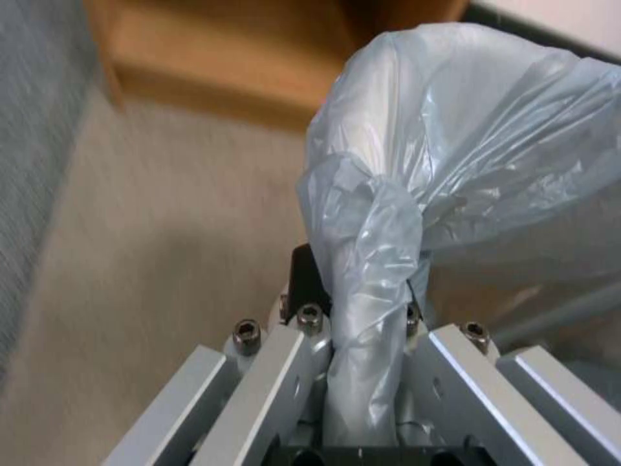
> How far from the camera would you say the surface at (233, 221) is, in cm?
It's 42.5 centimeters away.
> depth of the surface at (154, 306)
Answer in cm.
Looks like 36.4 centimeters.
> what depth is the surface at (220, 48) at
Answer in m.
It's about 0.424 meters away.
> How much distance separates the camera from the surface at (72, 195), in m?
Estimated at 0.377 meters.
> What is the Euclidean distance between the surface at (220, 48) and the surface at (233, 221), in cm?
Approximately 17.6 centimeters.
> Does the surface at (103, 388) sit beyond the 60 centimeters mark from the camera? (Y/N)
N
